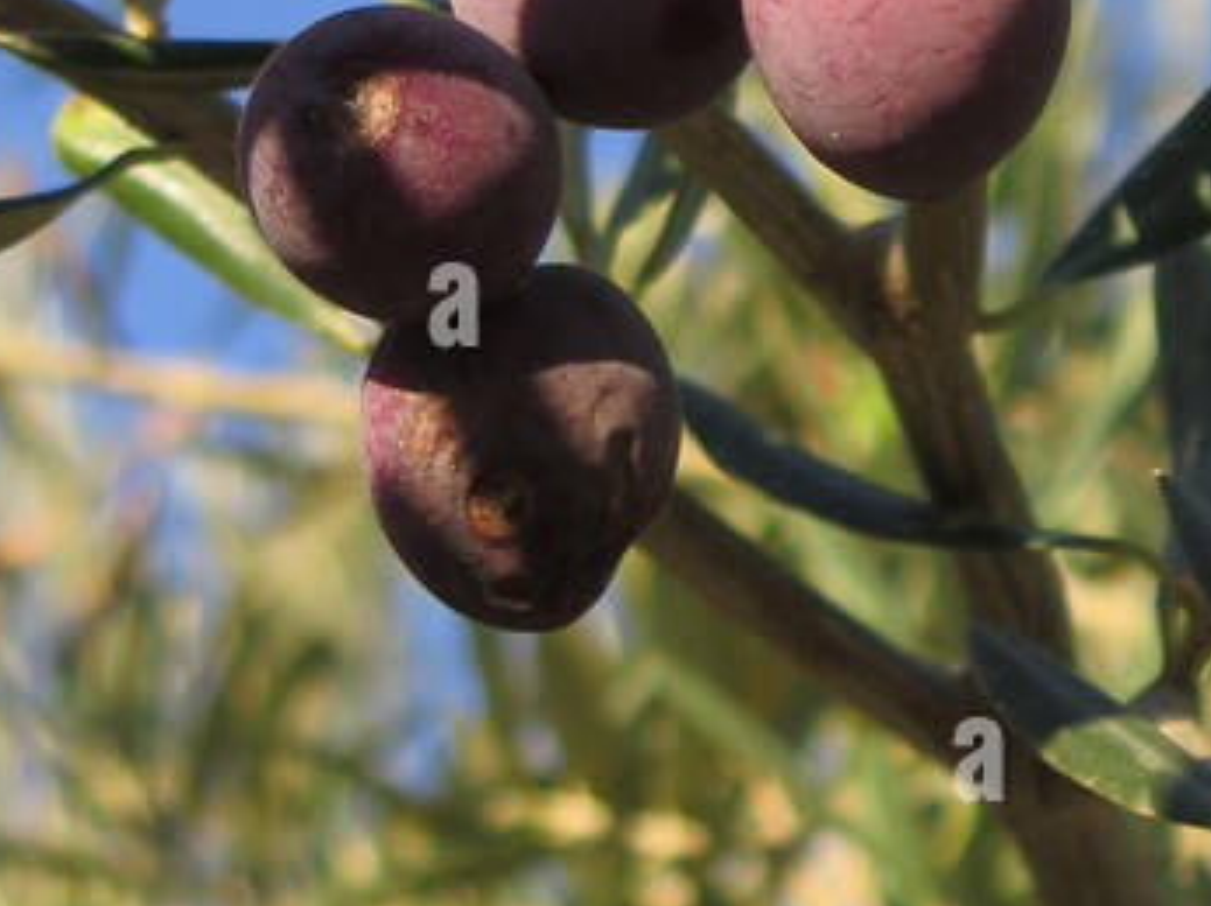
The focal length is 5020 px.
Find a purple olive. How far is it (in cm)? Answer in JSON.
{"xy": [523, 449], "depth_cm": 28.7}
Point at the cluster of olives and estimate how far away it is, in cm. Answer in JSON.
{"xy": [708, 5], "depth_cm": 29.3}
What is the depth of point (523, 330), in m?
0.290
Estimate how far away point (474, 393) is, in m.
0.287
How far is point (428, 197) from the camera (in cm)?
28.1
